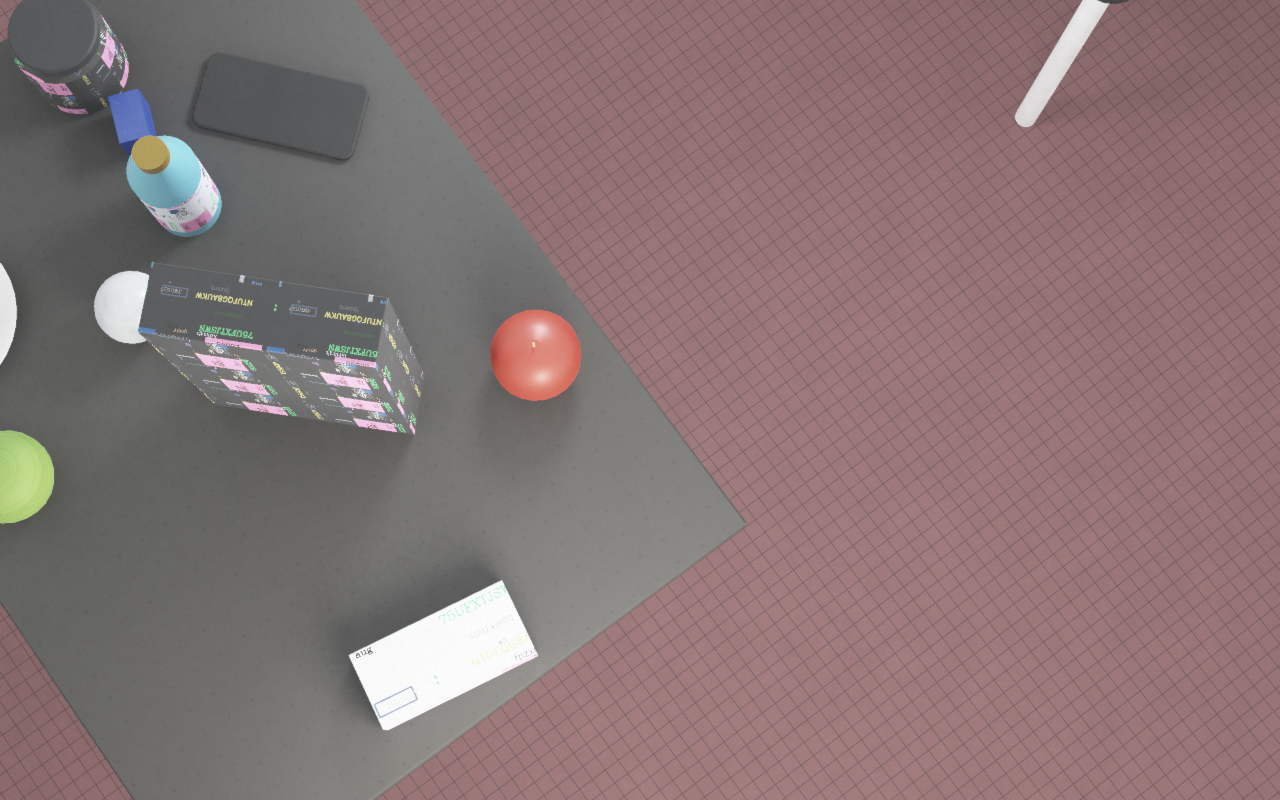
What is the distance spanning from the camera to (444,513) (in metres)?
1.759

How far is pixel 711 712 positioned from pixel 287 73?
1049 millimetres

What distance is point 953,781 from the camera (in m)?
2.478

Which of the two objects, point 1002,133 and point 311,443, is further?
point 1002,133

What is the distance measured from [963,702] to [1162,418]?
0.456m

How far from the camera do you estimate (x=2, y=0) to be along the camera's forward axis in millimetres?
2662

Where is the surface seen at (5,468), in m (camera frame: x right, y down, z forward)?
(-0.544, 0.059, 1.688)

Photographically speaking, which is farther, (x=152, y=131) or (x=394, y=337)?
(x=152, y=131)

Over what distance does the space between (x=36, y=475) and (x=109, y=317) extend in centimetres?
15.1

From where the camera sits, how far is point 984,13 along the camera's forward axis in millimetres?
2674

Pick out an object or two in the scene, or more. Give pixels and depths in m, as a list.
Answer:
- box (285, 347): 1.487 m

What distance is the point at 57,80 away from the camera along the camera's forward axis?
174.0cm

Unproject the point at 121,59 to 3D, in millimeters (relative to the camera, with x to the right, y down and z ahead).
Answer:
(-474, -312, 1803)

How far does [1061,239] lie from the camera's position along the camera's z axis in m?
2.615

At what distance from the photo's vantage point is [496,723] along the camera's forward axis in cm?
248.6

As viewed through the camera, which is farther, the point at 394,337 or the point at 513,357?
the point at 513,357

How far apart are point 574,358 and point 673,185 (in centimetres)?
93.2

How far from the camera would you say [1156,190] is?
8.625ft
